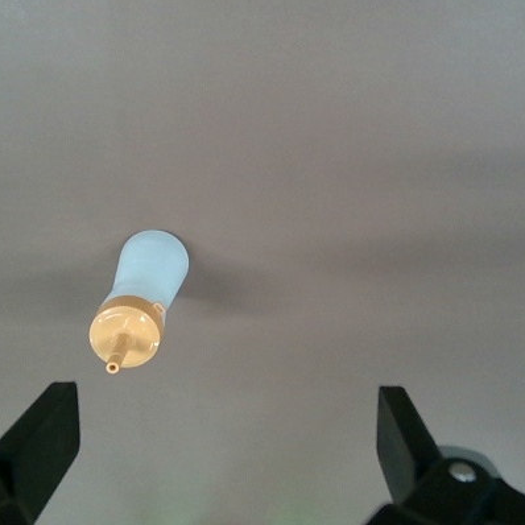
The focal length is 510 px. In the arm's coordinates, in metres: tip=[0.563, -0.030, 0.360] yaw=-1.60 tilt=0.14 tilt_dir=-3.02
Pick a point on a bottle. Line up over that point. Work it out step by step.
Bottle: pixel (125, 330)
Going straight down, the gripper lands at: (243, 179)
Error right in the image ~ -0.087 m
Error up in the image ~ -0.083 m
Image right, in the arm's axes = (cos(yaw), sin(yaw)) = (cos(-1.60), sin(-1.60)) = (-0.029, -1.000)
Image up, in the arm's axes = (-sin(yaw), cos(yaw)) = (1.000, -0.029)
Move = error right * image right + error up * image up = -0.087 * (-0.029, -1.000) + (-0.083) * (1.000, -0.029) = (-0.080, 0.089) m
Target = tip + move = (0.563, -0.030) + (-0.080, 0.089) = (0.483, 0.059) m
Distance to move = sqrt((-0.080)**2 + 0.089**2) = 0.120 m
Lined up before the move (within 0.02 m)? 0.120 >= 0.02, so no
